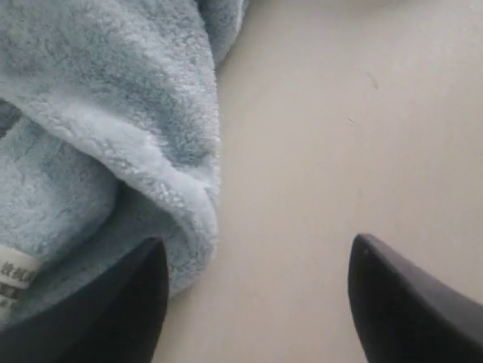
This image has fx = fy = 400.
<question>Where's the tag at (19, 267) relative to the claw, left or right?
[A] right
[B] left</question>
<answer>[B] left</answer>
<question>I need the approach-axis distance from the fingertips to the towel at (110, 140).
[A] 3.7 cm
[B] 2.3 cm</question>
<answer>[A] 3.7 cm</answer>
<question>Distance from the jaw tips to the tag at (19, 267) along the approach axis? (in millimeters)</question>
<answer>10 mm</answer>
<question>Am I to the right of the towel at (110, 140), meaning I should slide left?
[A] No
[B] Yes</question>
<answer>[B] Yes</answer>
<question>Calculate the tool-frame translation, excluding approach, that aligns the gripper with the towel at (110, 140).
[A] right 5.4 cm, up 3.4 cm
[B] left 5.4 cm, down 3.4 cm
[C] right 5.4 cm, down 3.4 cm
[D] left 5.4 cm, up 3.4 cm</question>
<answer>[D] left 5.4 cm, up 3.4 cm</answer>
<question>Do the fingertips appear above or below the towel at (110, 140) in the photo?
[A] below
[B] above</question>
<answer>[A] below</answer>
